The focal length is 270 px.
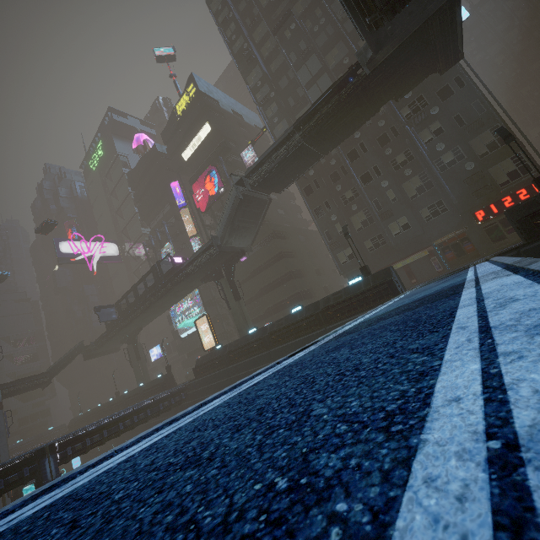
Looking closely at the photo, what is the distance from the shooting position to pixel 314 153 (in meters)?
24.2

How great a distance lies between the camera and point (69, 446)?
22.0m

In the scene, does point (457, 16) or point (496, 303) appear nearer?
point (496, 303)

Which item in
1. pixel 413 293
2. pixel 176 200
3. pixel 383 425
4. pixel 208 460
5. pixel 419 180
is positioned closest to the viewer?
pixel 383 425

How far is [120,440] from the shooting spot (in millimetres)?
42375

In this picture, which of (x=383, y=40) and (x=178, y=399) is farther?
(x=178, y=399)

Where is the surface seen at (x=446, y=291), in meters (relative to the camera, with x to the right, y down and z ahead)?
(3.70, 0.45, 5.64)

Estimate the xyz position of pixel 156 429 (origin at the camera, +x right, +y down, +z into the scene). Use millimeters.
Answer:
(-1510, 2116, 3592)

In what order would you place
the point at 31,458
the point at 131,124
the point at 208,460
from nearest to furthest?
the point at 208,460 → the point at 31,458 → the point at 131,124

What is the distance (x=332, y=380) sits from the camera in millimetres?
2123

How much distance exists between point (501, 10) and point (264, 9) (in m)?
58.1

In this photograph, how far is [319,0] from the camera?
31.3 meters

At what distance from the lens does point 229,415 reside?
2.49 m

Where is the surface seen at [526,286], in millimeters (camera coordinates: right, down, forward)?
(2597, 167, 2738)

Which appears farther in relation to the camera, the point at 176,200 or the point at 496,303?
the point at 176,200

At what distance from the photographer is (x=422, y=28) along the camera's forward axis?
54.2ft

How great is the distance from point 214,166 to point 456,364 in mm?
42322

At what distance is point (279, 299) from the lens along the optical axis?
35.7 meters

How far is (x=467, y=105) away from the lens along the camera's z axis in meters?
23.6

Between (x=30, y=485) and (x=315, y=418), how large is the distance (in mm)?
37667

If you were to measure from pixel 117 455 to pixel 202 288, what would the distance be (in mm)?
45562

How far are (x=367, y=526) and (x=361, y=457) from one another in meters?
0.30

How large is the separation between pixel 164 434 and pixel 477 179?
27.7 meters
